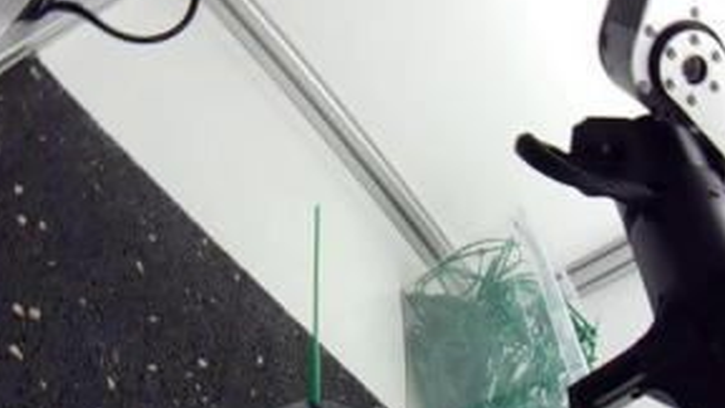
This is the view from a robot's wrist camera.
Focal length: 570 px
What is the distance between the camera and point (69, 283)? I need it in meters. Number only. 0.246
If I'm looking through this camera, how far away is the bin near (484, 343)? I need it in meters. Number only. 0.517
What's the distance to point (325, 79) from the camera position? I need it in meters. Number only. 0.714
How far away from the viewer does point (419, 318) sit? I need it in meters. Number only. 0.610
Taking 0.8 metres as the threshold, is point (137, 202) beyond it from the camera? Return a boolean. false
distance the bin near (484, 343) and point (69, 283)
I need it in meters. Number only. 0.383
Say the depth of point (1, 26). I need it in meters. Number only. 0.242
